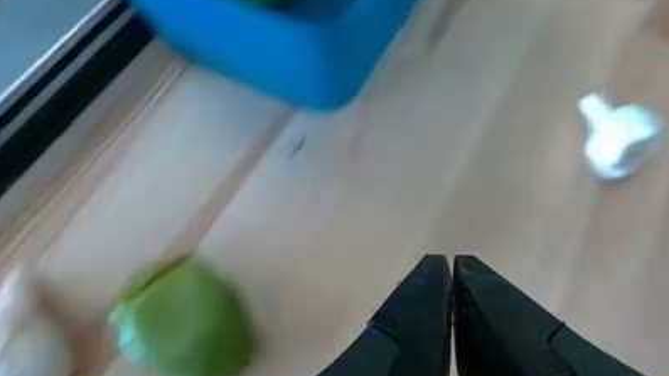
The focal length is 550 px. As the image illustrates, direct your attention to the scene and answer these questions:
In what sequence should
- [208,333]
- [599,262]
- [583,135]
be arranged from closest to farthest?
1. [208,333]
2. [599,262]
3. [583,135]

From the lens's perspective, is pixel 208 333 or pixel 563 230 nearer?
pixel 208 333

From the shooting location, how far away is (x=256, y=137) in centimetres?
27.5

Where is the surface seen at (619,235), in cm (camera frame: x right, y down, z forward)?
(12.8, 2.1, 23.0)

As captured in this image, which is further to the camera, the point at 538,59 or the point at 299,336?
the point at 538,59

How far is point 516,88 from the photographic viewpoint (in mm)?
273

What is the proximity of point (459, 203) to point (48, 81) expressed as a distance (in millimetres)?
206

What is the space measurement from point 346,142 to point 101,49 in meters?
0.133

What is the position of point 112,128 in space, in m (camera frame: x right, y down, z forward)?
(-0.108, -0.029, 0.285)

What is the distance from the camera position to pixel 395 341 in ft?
0.222

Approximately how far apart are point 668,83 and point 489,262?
143mm

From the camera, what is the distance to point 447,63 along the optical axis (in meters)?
0.286

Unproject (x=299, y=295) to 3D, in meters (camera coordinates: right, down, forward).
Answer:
(-0.014, 0.045, 0.233)

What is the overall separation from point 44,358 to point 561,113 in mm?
244

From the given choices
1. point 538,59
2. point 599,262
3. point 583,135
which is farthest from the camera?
point 538,59

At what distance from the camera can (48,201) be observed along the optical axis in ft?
0.882

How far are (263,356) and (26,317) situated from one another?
0.087 metres

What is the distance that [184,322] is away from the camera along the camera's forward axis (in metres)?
0.194

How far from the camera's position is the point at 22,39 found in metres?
1.533

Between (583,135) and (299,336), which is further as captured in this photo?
(583,135)

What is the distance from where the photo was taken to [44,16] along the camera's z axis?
5.158ft

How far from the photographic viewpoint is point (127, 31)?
0.298 meters

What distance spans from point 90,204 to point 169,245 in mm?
45
